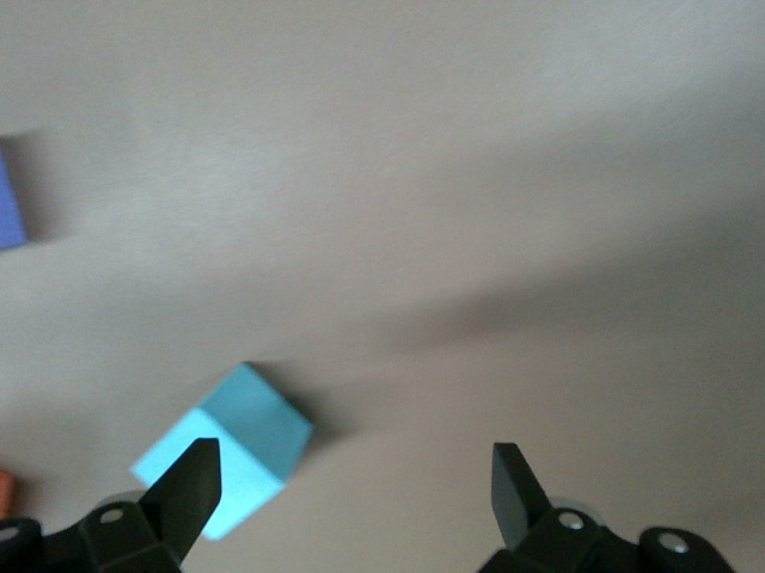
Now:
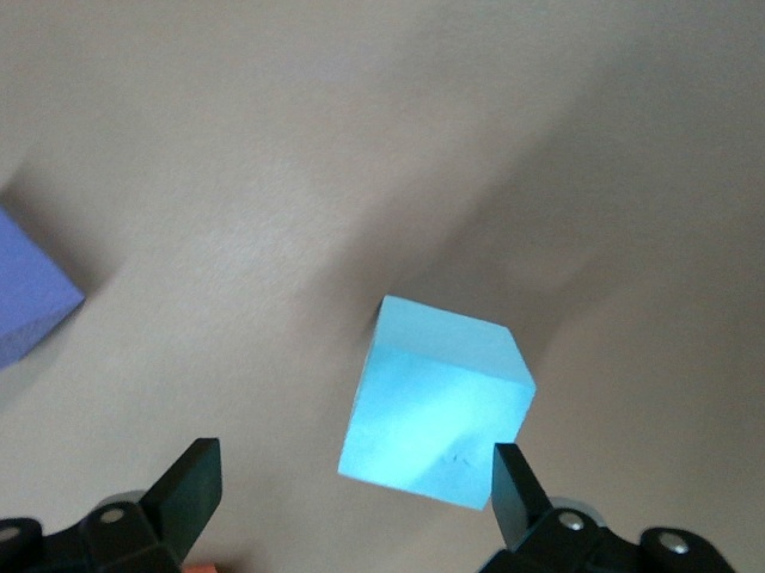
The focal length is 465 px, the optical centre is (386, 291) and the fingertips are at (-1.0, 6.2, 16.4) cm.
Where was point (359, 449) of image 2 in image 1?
[157, 463]
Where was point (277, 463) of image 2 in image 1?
[103, 428]
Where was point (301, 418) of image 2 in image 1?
[133, 408]
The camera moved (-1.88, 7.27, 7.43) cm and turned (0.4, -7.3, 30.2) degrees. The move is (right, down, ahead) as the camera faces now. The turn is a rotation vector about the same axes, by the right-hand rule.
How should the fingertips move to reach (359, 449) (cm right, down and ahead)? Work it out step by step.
Same point in image 1: (157, 463)
Lens distortion: small
With the camera's turn undone = (157, 463) rotated by (-0.4, 7.3, -30.2) degrees = (335, 534)
Shift in y = 534 − 449 = 85 px
Pixels from centre = 534 − 291 = 243 px
Depth = (focal length × move down − pixels from centre × move ahead) ÷ shift = (465 × 7.27 − 243 × 7.43) ÷ 85 = (3380.55 − 1805.49) ÷ 85 = 1575.06 ÷ 85 = 18.5 cm
Right of the camera = (x − centre x) × depth ÷ focal length = (359 − 386) × 18.5 ÷ 465 = -1.1 cm
Down from the camera = (y − centre y) × depth ÷ focal length = (449 − 291) × 18.5 ÷ 465 = 6.3 cm
From the fingertips = (right, down, depth) − fingertips = (-1.1, 6.3, 18.5) − (-1.0, 6.2, 16.4) = (-0.1, 0.1, 2.1) cm
If I closed now, would that point be between the fingertips? no
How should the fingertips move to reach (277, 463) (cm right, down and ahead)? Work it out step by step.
Same point in image 1: (103, 428)
Lens distortion: small
With the camera's turn undone = (103, 428) rotated by (-0.4, 7.3, -30.2) degrees = (275, 527)
Shift in y = 527 − 463 = 64 px
Pixels from centre = 527 − 291 = 236 px
Depth = (focal length × move down − pixels from centre × move ahead) ÷ shift = (465 × 7.27 − 236 × 7.43) ÷ 64 = (3380.55 − 1753.48) ÷ 64 = 1627.07 ÷ 64 = 25.4 cm
Right of the camera = (x − centre x) × depth ÷ focal length = (277 − 386) × 25.4 ÷ 465 = -6.0 cm
Down from the camera = (y − centre y) × depth ÷ focal length = (463 − 291) × 25.4 ÷ 465 = 9.4 cm
From the fingertips = (right, down, depth) − fingertips = (-6.0, 9.4, 25.4) − (-1.0, 6.2, 16.4) = (-5.0, 3.2, 9.0) cm
If I closed now, would that point be between the fingertips? no
